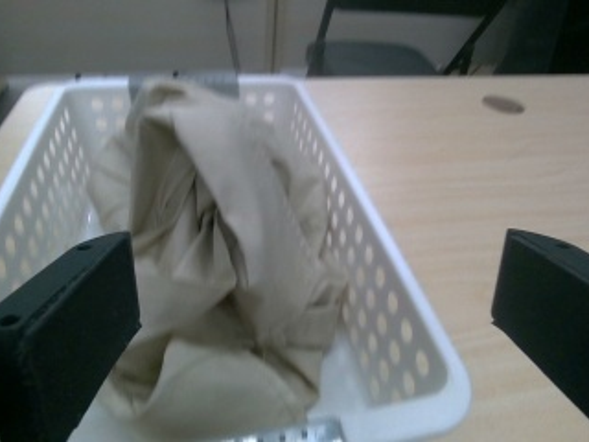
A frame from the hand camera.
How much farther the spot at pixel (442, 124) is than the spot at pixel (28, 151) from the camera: 23.1 centimetres.
